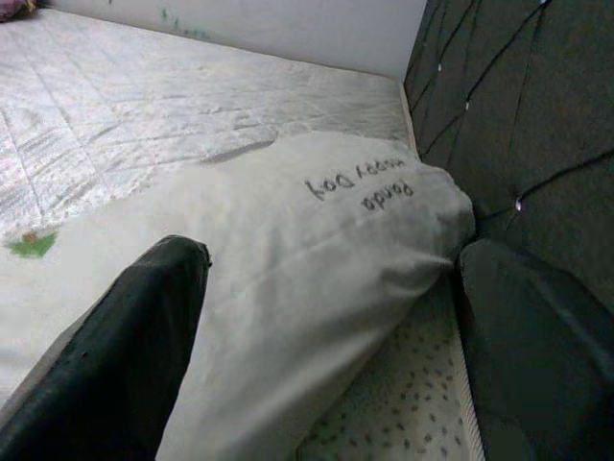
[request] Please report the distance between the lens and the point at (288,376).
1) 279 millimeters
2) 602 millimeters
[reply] 1) 279 millimeters
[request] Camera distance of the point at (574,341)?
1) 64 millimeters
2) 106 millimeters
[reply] 1) 64 millimeters
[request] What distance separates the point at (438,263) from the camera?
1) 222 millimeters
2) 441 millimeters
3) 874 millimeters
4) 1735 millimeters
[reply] 2) 441 millimeters
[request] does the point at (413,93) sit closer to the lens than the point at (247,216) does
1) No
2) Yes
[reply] 1) No
